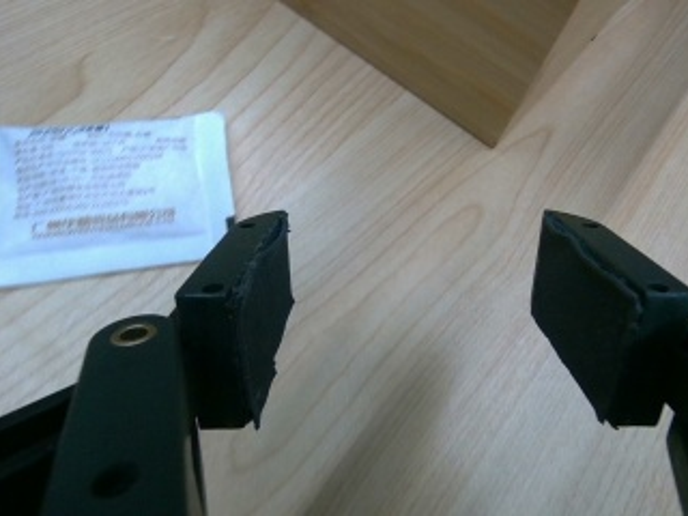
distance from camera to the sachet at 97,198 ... 134 millimeters
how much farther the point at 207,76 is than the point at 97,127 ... 22 millimeters
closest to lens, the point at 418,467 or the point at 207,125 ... the point at 418,467
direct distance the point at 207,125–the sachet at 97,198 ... 39 millimeters
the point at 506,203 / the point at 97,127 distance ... 128 millimeters
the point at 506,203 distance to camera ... 152 millimeters
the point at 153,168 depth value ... 138 millimeters
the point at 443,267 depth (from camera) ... 139 millimeters
